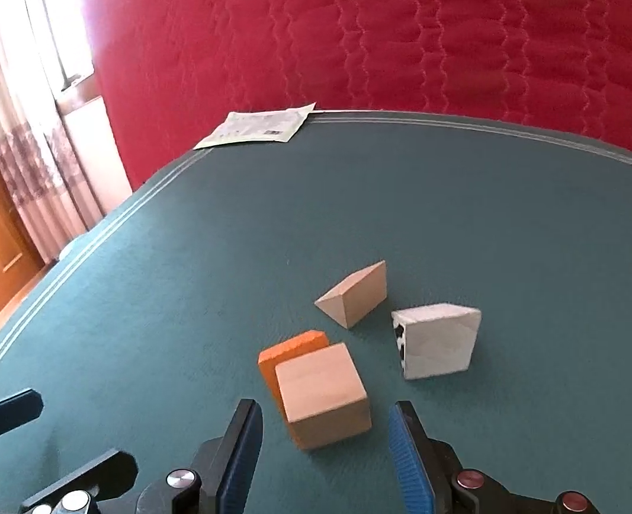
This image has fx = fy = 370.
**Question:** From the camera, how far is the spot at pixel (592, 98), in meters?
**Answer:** About 0.302 meters.

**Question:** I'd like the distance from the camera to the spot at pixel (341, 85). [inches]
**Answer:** Depth: 18.0 inches.

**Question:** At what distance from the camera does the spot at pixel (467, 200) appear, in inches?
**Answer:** I'd say 10.0 inches.

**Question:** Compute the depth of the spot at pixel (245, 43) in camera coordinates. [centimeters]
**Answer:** It's 48.0 centimeters away.

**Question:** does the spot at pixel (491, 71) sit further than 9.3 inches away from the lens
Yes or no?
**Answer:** Yes.

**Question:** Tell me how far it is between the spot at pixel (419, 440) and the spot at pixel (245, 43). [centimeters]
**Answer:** My estimate is 55.9 centimeters.

